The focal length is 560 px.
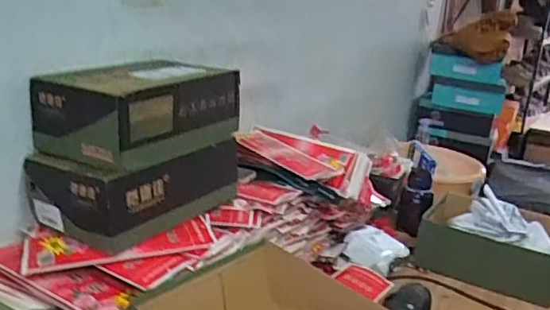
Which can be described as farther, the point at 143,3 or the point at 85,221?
the point at 143,3

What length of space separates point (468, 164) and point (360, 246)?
0.86 m

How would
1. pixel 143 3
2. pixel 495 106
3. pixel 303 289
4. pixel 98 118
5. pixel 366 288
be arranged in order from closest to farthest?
pixel 98 118
pixel 303 289
pixel 143 3
pixel 366 288
pixel 495 106

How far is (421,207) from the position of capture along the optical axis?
155.2 cm

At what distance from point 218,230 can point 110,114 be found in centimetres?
30.1

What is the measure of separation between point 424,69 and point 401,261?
5.242 feet

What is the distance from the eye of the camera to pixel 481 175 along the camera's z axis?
6.532ft

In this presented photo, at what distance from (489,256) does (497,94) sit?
4.363 ft

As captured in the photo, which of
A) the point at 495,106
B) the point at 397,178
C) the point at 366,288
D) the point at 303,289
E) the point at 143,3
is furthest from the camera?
the point at 495,106

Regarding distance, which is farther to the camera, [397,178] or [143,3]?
[397,178]

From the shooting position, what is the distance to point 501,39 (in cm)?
259.2

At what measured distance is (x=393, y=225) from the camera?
1580 mm

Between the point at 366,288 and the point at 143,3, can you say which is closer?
the point at 143,3

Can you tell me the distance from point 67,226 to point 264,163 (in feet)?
1.63

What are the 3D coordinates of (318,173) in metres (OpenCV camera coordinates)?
(0.097, 0.042, 1.255)

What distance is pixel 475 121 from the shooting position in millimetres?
2622

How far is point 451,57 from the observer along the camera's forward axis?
8.810 ft

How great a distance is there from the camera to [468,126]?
2.63 metres

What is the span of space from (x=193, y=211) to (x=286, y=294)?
9.08 inches

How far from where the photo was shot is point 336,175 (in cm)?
131.0

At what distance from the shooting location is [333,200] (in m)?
1.33

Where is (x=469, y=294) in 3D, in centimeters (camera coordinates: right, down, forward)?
(45.3, 32.5, 130.3)

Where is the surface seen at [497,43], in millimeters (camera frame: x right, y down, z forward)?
(1027, -515, 2576)
